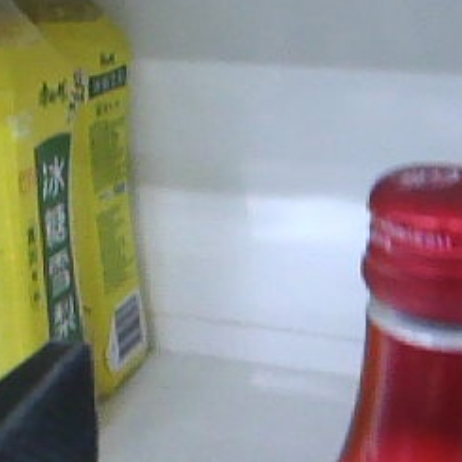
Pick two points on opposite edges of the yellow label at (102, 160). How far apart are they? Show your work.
True span ≈ 16.9 cm
Edge pixels: (81, 21), (134, 366)
Span in pixels = √((134 - 81)² + (366 - 21)²) = 349 px
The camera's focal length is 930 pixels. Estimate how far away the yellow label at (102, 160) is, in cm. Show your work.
Depth = focal length × true span / span in pixels = 930 × 16.9 / 349 = 45.0 cm
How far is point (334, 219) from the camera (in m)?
0.445
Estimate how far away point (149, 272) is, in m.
0.469
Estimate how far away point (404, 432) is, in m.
0.144
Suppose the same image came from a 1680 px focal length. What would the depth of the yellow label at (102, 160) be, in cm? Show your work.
Depth = focal length × true span / span in pixels = 1680 × 16.9 / 349 = 81.4 cm
